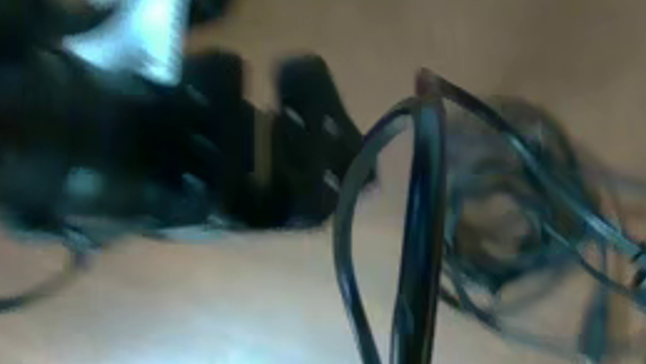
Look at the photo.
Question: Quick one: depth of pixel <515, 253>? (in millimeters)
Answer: 444 millimeters

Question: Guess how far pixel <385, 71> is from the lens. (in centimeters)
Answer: 49.7 centimeters

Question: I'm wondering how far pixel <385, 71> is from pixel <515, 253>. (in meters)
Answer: 0.138 meters

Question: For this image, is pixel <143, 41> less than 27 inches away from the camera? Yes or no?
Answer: yes

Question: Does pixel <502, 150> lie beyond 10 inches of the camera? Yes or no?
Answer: yes

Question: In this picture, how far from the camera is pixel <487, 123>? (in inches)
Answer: 17.8 inches

